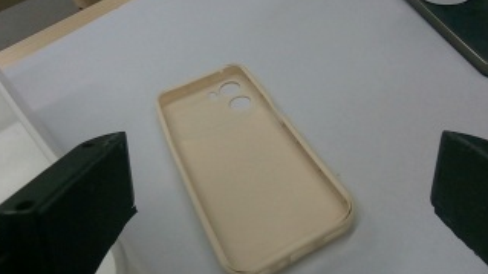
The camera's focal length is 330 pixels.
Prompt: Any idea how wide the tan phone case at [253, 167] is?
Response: 8.2cm.

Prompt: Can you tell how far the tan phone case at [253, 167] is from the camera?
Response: 22.4cm.

